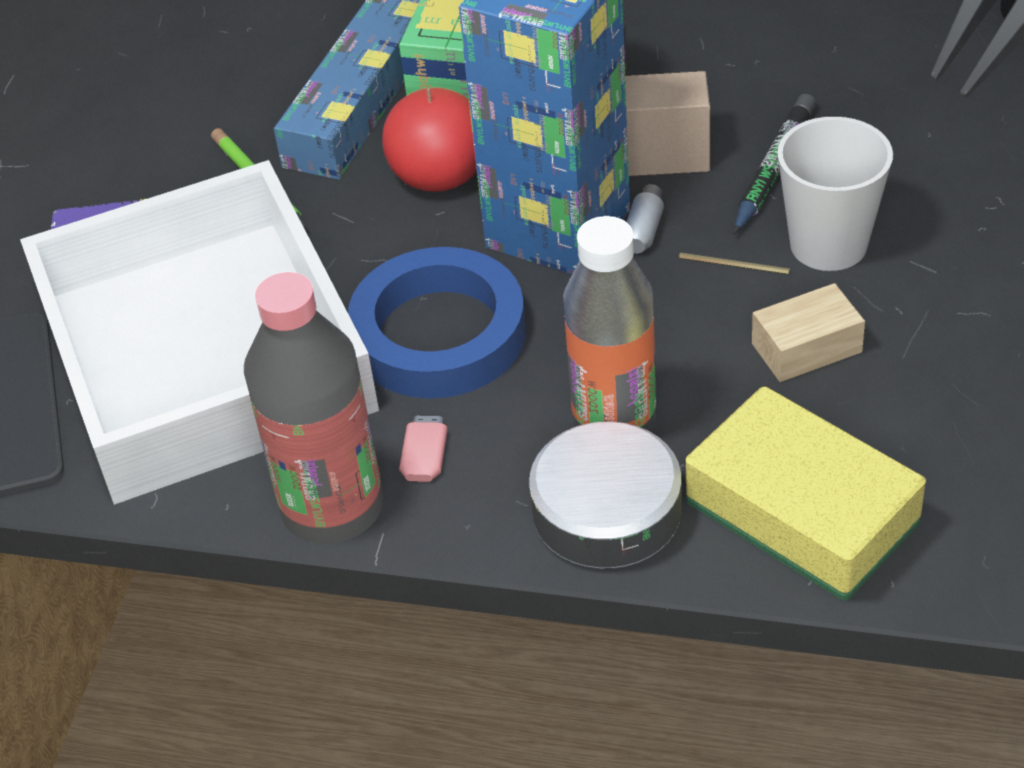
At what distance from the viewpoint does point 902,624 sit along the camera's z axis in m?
1.001

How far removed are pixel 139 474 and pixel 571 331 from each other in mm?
268

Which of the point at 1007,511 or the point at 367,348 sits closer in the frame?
the point at 1007,511

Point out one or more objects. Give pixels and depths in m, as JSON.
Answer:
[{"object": "can", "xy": [606, 494], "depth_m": 1.031}]

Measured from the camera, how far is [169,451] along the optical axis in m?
1.087

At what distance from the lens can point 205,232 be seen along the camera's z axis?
4.047ft

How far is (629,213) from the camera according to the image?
1217 mm

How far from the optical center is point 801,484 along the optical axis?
1.021 meters

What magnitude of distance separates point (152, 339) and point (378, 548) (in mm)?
231

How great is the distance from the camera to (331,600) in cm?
200.0

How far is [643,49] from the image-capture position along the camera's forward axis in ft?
4.453

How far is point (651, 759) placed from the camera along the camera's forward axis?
183.9 centimetres

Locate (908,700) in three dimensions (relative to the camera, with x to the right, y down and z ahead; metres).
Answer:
(0.396, 0.316, 1.863)

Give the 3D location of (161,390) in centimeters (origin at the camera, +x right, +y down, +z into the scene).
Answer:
(-21.7, 0.4, 115.5)

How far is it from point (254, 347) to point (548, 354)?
0.233 m

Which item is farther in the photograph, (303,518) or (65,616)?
(65,616)

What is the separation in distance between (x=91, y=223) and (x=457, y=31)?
27.8cm
